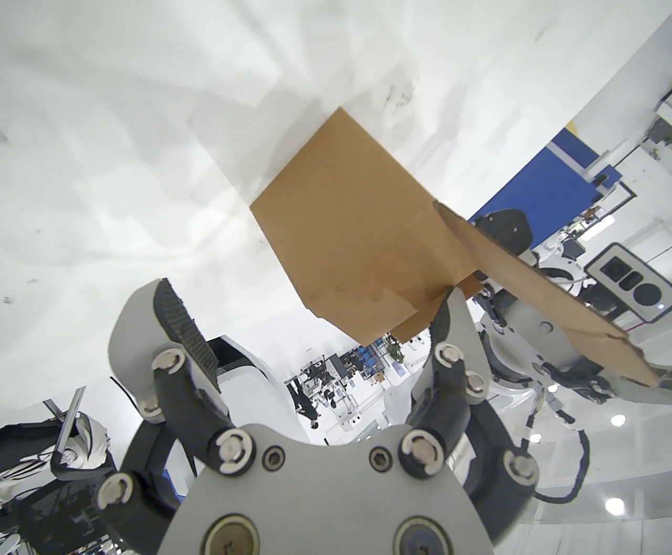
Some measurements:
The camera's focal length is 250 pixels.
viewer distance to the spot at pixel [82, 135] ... 0.083 m.
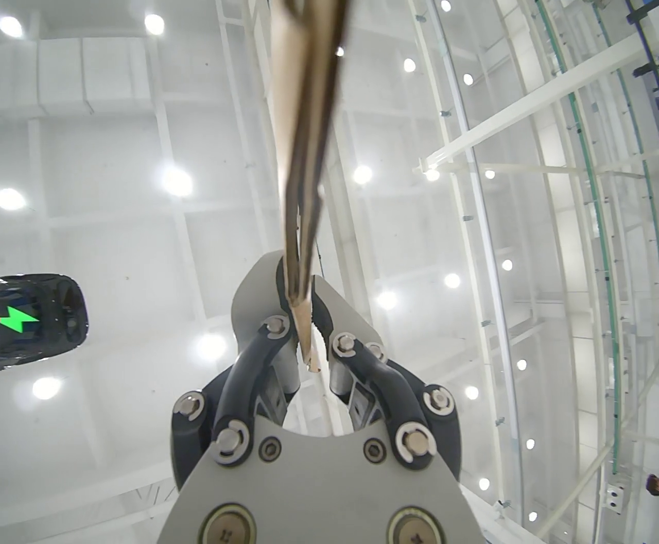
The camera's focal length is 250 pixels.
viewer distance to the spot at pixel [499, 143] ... 3.565 m.
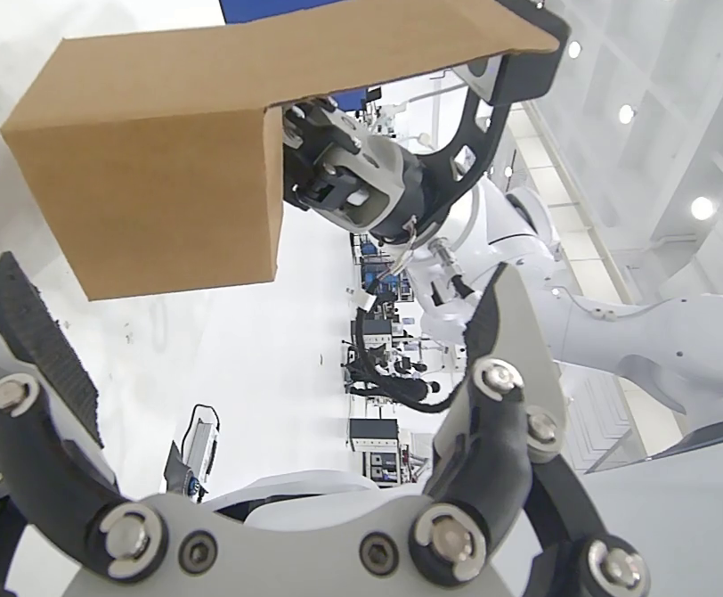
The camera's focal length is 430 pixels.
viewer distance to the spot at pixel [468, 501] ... 0.070 m.
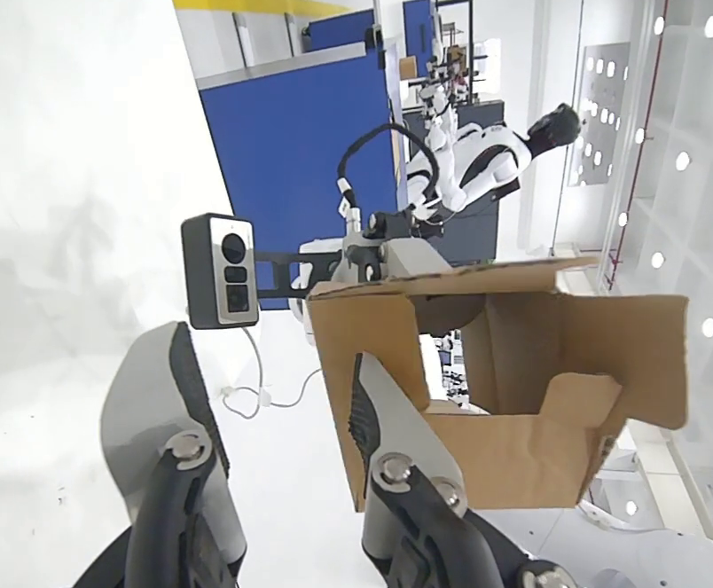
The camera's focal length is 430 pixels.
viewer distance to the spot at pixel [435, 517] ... 0.074 m.
